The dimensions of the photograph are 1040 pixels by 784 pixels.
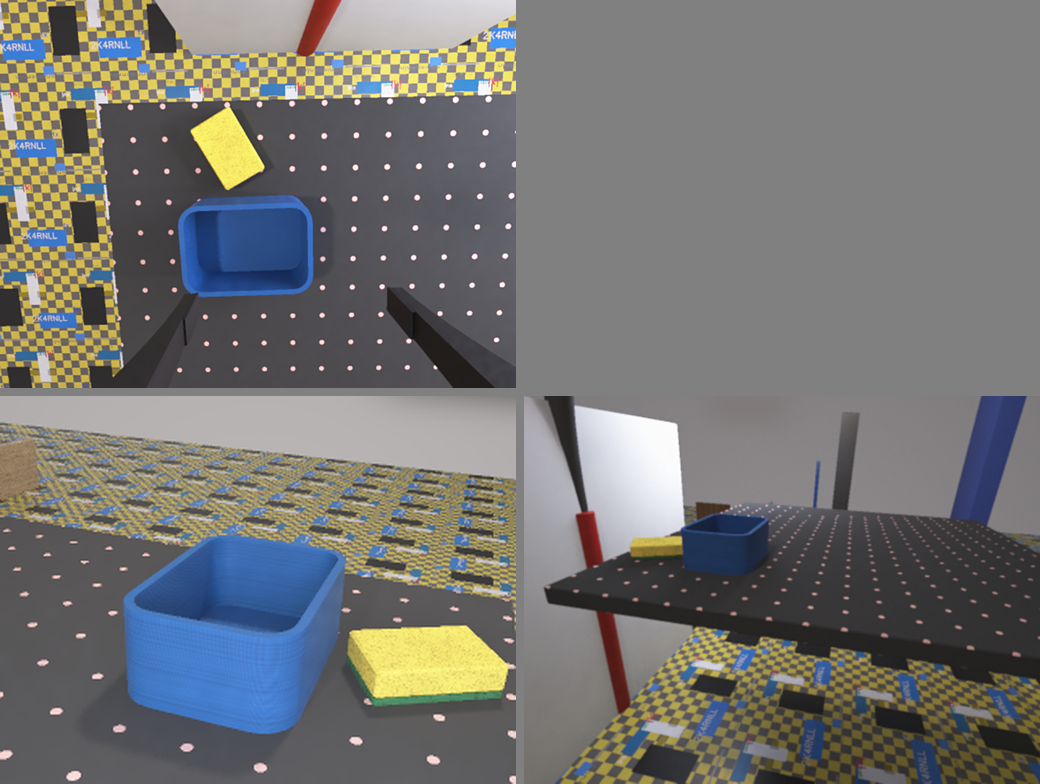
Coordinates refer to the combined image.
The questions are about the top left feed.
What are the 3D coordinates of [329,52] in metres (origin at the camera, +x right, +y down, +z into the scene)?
(0.272, -0.539, 1.080)

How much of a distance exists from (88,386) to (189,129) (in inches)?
57.27

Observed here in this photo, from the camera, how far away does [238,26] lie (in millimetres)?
857

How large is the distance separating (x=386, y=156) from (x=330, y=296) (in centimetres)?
24.2

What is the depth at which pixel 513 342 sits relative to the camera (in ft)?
1.561

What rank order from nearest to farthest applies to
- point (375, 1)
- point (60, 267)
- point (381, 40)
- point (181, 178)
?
1. point (181, 178)
2. point (375, 1)
3. point (381, 40)
4. point (60, 267)

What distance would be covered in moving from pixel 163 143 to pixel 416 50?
1.088 metres

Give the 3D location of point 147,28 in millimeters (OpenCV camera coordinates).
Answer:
(-417, -624, 1074)

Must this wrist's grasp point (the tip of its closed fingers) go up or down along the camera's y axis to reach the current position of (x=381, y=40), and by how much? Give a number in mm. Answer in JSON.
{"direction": "up", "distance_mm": 573}

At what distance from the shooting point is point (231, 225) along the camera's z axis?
449mm

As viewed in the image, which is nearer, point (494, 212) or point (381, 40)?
point (494, 212)

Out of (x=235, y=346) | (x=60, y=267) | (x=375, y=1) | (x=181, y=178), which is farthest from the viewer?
(x=60, y=267)

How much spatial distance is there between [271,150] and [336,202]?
0.131 metres

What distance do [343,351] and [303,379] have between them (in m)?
0.085

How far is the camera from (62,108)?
111.7 cm

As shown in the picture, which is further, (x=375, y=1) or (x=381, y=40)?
(x=381, y=40)

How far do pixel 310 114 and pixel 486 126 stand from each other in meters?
0.267

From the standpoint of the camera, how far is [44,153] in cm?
114.3

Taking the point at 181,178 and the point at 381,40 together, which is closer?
the point at 181,178

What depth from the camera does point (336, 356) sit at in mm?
482

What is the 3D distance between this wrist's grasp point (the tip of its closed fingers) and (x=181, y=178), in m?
0.362

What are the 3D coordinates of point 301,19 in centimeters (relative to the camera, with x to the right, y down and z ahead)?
(12.6, -50.1, 81.4)

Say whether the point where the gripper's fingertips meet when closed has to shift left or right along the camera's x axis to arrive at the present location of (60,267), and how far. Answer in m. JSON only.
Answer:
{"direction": "left", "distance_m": 0.857}

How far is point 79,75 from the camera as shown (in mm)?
1100

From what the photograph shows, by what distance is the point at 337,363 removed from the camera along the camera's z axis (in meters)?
0.484

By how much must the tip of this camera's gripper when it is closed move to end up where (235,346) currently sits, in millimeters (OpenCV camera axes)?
(-51, 215, 369)

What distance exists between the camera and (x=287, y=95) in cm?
110.3
